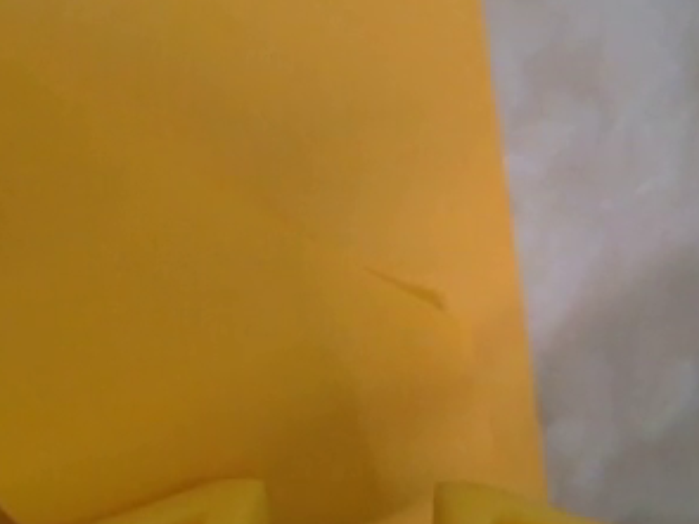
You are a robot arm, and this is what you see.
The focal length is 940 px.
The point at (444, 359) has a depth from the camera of 4 inches.
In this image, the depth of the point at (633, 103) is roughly 5 inches.
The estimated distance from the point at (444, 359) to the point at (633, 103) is 2 inches.
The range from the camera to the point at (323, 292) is 4 inches.
